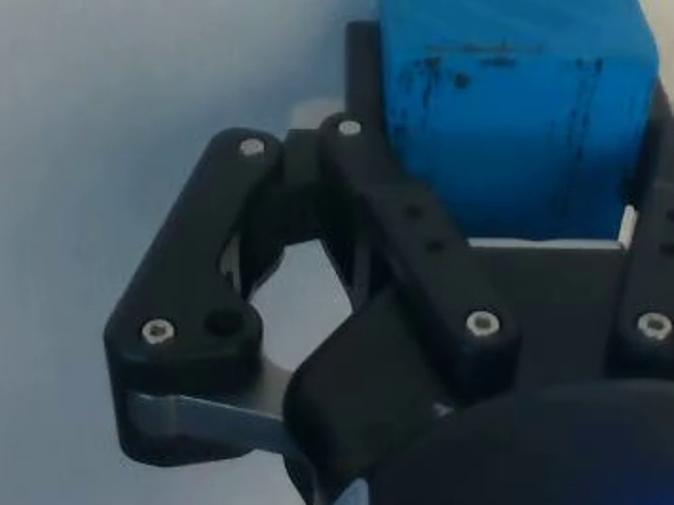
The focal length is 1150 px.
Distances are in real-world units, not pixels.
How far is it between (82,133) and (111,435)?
0.113 metres

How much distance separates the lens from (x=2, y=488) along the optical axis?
37.1 cm

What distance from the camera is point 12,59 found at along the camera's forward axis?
0.875 feet

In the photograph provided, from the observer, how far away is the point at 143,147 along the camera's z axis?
28.3 centimetres

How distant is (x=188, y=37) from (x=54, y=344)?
110mm

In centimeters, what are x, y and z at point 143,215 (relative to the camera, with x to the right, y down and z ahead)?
(-5.0, -1.0, 29.7)

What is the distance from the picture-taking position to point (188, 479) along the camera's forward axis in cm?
36.7

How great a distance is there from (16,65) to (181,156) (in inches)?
1.74

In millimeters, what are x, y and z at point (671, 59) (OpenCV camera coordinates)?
(77, -44, 266)

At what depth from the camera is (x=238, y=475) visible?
14.40 inches

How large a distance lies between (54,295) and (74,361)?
0.026m

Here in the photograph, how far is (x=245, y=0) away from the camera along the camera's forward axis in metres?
0.256

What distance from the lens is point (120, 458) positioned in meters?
0.361

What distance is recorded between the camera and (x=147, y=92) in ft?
0.893

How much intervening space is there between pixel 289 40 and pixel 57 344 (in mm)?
120

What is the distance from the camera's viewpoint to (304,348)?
328mm

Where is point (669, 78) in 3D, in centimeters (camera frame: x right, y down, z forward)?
(7.7, -4.0, 26.9)
